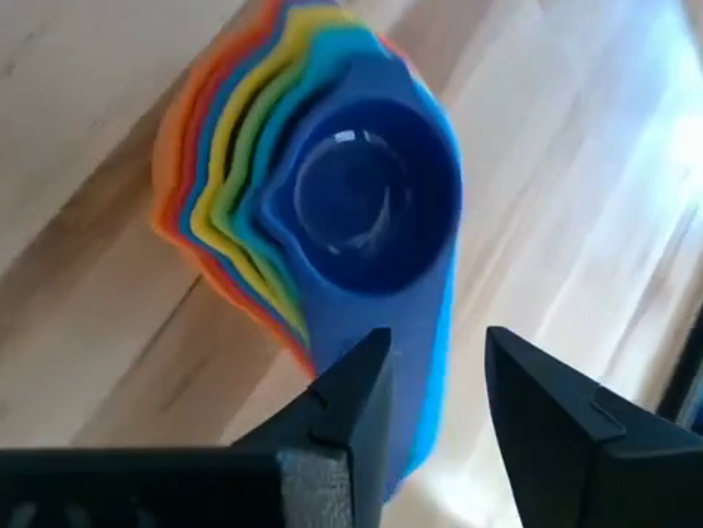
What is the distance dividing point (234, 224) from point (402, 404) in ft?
0.241

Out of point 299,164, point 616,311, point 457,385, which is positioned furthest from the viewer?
point 616,311

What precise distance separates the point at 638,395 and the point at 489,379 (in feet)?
1.094

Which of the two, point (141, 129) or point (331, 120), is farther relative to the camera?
point (141, 129)

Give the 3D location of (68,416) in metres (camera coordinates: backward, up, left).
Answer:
(-0.159, -0.048, 0.088)

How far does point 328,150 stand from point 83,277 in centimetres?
8.9

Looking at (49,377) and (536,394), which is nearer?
(536,394)

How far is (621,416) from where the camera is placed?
0.062 m

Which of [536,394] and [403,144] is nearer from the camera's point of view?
[536,394]

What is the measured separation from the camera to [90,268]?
15.6 centimetres

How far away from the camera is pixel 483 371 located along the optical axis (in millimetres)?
257

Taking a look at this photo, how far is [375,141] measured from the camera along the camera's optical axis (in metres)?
0.127

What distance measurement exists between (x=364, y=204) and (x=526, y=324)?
7.00 inches

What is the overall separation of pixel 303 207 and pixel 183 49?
0.260 feet

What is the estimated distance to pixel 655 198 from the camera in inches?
12.83

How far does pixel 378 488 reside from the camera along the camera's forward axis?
0.083 m

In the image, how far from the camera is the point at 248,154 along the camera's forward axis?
0.356ft

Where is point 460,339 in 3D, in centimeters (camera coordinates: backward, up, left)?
(-24.4, -3.9, -5.6)

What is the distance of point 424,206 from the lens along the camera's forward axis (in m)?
0.135

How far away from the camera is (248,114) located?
108mm

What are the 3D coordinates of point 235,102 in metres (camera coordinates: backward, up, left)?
(-0.108, 0.035, 0.025)

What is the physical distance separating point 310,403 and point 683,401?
42.1 centimetres

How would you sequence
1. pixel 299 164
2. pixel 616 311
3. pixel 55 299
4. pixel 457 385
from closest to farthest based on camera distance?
pixel 299 164 < pixel 55 299 < pixel 457 385 < pixel 616 311
